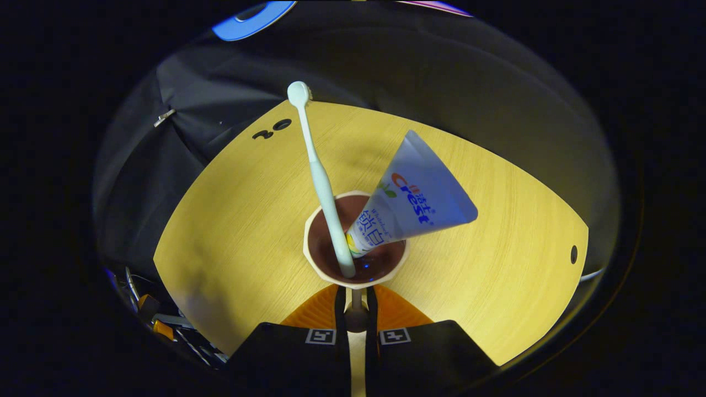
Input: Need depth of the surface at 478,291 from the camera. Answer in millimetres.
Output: 178
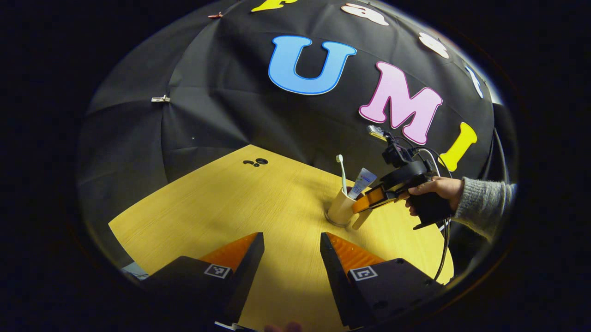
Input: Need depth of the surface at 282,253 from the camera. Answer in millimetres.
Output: 261
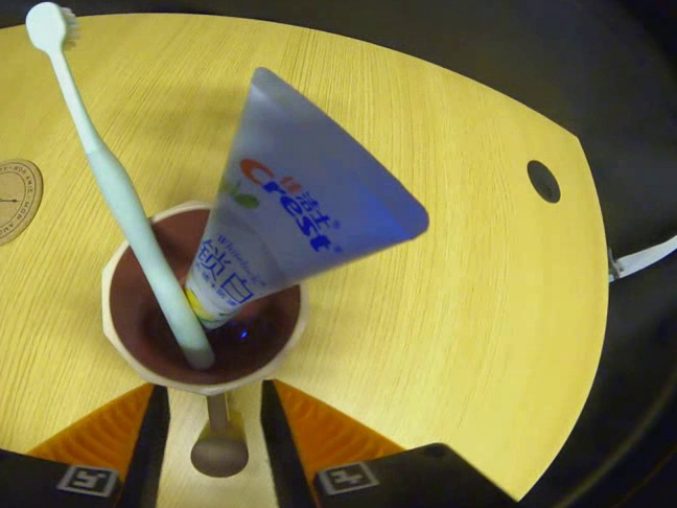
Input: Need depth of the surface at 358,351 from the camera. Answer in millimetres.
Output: 215
